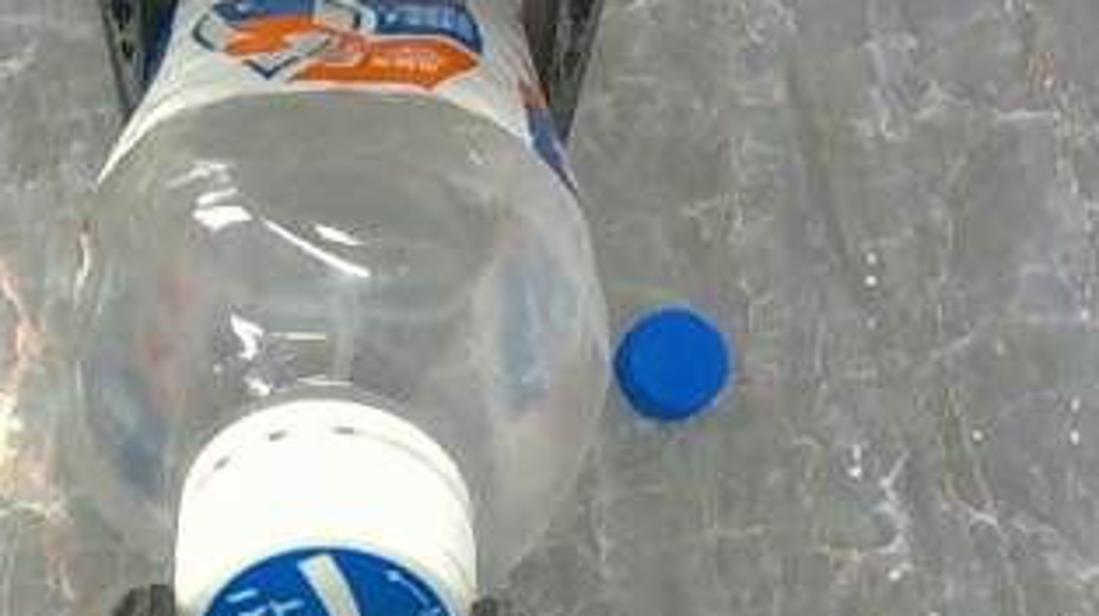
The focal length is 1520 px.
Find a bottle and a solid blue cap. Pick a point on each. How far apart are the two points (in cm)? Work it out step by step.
Bottle: pixel (337, 355), depth ≈ 16.1 cm
Solid blue cap: pixel (677, 358), depth ≈ 42.1 cm
Offset in the image plane ≈ 9.4 cm
Depth offset = 42.1 - 16.1 = 26.0 cm
Total distance = √(offset in the image plane² + depth offset²) = √(9.4² + 26.0²) = 27.6 cm
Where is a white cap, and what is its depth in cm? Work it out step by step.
Pixel: (327, 530)
Edges: (176, 577), (474, 577)
Size in the image = 474 - 176 = 298 px
Real size ≈ 2.8 cm
Distance = focal length · real size / size in the image = 1520 · 2.8 / 298 = 14.3 cm
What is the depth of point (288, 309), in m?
0.163
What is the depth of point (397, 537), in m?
0.138
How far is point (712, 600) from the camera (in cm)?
41.7
